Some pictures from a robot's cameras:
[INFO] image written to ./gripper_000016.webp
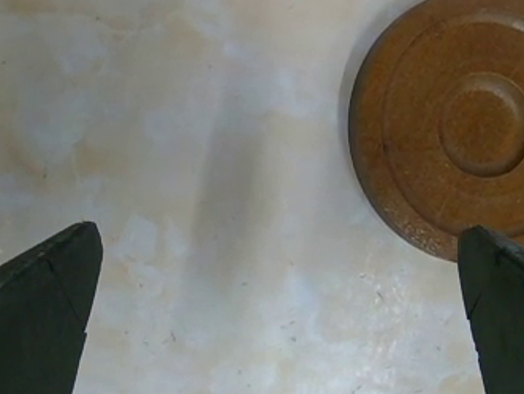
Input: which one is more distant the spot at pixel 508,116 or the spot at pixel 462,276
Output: spot at pixel 508,116
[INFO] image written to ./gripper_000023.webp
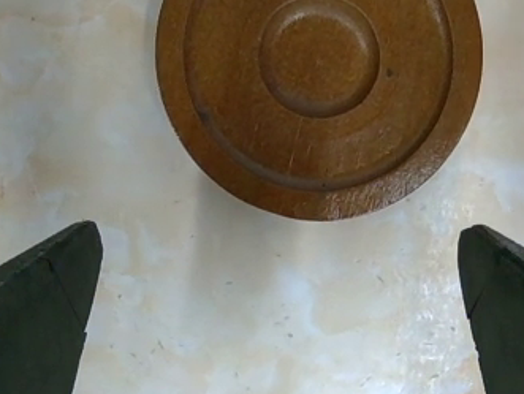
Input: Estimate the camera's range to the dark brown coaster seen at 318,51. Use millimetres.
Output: 207
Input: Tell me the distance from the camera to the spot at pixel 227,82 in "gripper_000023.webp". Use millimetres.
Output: 202
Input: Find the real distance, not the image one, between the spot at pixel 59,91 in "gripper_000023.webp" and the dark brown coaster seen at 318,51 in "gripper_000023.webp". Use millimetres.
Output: 88
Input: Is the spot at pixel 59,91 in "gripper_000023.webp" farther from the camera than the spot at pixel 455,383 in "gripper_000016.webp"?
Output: Nope
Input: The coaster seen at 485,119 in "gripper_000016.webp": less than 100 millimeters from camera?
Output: Nope
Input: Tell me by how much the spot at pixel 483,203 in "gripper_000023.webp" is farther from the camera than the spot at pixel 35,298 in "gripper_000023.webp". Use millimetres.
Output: 107
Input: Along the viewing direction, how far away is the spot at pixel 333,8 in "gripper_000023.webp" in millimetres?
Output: 204
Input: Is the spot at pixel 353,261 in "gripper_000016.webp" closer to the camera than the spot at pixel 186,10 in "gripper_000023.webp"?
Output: Nope
